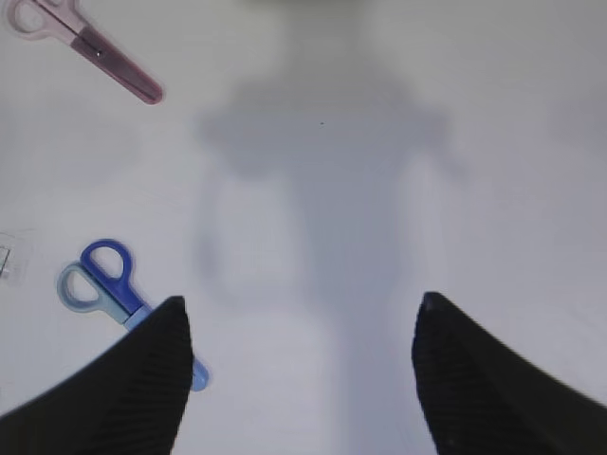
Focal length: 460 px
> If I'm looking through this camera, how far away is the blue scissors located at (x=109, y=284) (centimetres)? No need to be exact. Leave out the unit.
31
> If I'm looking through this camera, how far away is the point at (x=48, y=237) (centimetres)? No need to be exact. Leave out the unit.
32
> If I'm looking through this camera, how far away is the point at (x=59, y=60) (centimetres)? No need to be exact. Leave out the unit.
32
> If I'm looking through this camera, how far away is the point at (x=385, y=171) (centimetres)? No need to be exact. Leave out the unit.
32
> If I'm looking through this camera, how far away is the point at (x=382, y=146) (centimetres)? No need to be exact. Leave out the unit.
32
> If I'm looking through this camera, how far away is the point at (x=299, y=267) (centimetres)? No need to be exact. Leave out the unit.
32
